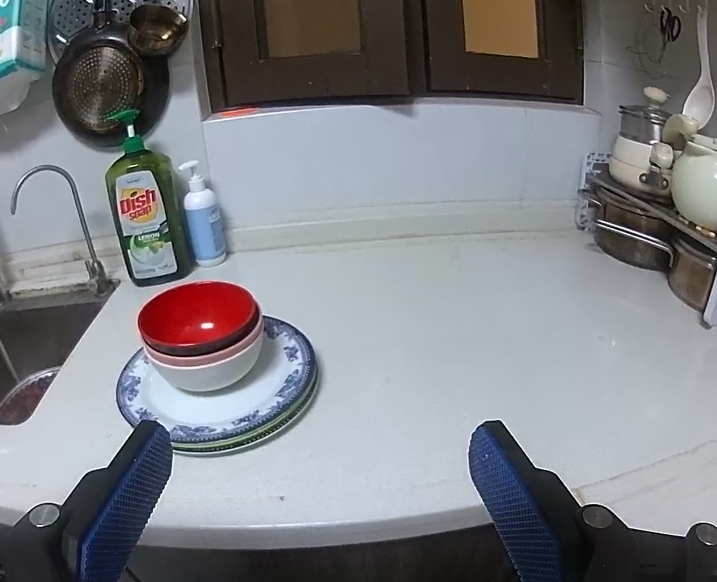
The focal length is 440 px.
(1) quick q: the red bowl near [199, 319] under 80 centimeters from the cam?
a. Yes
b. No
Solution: a
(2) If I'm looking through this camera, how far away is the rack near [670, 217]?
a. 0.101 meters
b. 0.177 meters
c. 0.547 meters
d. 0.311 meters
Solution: c
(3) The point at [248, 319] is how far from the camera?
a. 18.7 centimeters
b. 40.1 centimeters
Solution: b
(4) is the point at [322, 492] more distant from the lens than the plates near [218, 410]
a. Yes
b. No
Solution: b
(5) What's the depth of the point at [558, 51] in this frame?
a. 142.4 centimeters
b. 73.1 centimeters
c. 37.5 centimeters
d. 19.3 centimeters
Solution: b
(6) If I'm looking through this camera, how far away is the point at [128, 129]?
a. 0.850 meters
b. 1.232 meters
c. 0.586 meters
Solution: c
